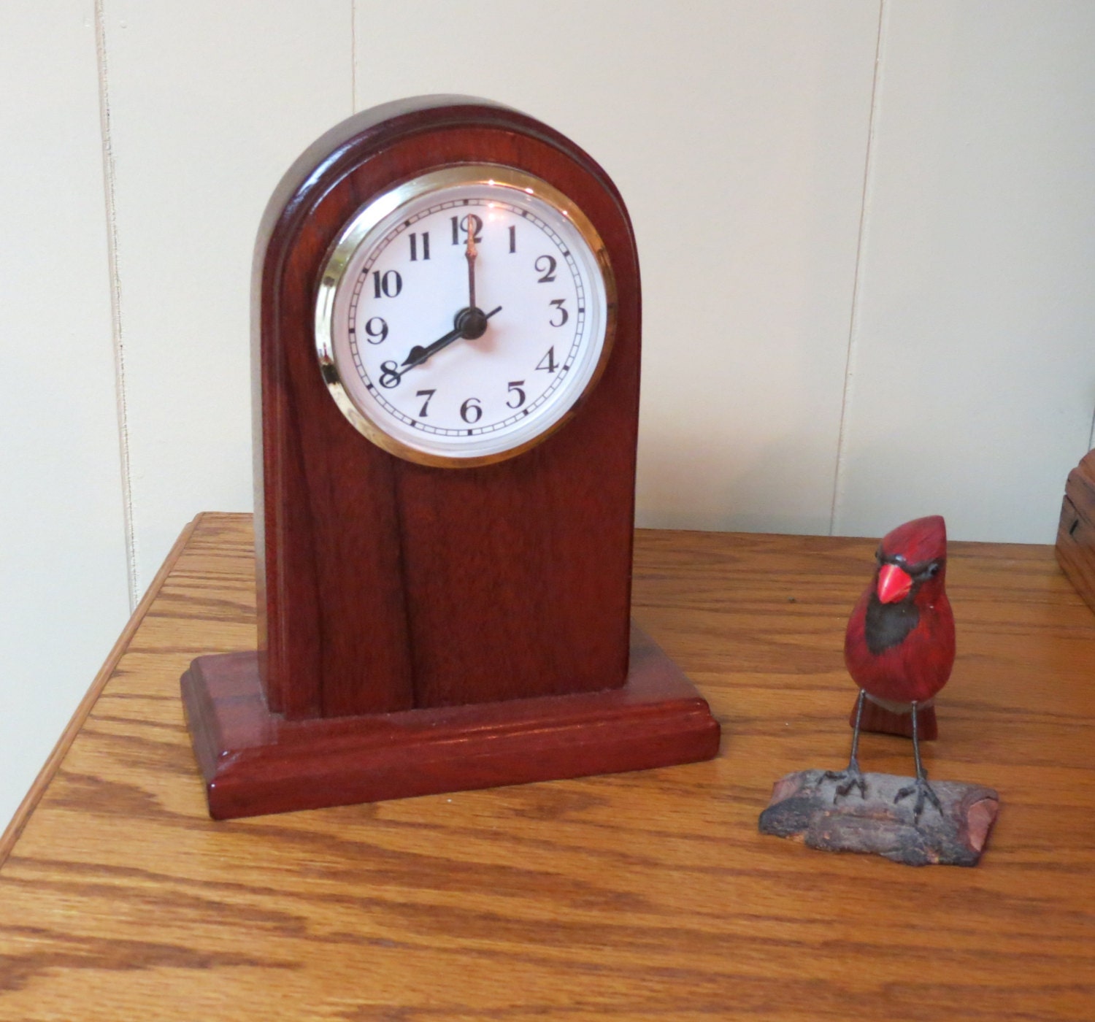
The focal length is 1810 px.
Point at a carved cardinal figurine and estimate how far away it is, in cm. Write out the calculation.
Pixel: (901, 647)
Edges: (895, 800), (917, 520)
Span in the image = √((917 − 895)² + (800 − 520)²) = 281 px
True span ≈ 8.4 cm
Depth = focal length × true span / span in the image = 1810 × 8.4 / 281 = 54.1 cm
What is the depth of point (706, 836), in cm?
51.8
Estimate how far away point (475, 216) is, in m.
0.518
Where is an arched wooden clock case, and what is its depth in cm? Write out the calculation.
Pixel: (433, 551)
Edges: (423, 102), (439, 787)
Span in the image = √((439 − 423)² + (787 − 102)²) = 685 px
True span ≈ 20.6 cm
Depth = focal length × true span / span in the image = 1810 × 20.6 / 685 = 54.4 cm
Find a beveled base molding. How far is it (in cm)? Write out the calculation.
Pixel: (431, 737)
Edges: (195, 750), (716, 724)
Span in the image = √((716 − 195)² + (750 − 724)²) = 522 px
True span ≈ 15.8 cm
Depth = focal length × true span / span in the image = 1810 × 15.8 / 522 = 54.8 cm
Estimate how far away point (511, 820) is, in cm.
52.4
